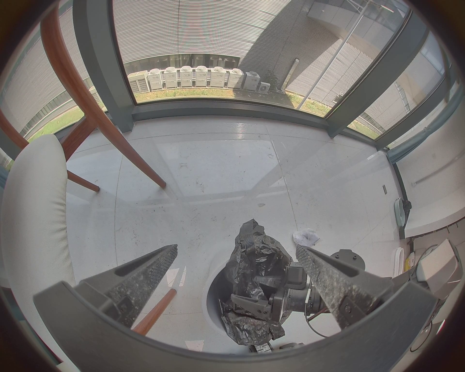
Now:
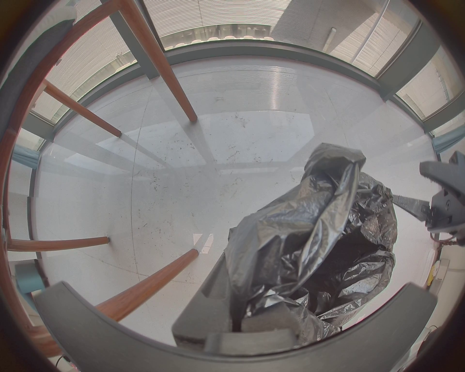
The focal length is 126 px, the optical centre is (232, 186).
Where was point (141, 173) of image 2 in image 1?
[122, 230]
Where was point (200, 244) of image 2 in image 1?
[177, 282]
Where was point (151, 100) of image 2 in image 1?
[125, 160]
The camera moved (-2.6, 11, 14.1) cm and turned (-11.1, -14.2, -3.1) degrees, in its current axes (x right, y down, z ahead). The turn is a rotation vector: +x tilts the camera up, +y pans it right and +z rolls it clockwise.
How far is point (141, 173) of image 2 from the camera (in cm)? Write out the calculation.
In image 1: (122, 230)
Lens distortion: too large to triangulate
Depth by eye ~ 36.7 cm
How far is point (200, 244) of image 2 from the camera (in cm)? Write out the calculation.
In image 1: (177, 282)
Lens distortion: too large to triangulate
Depth by eye ~ 33.6 cm
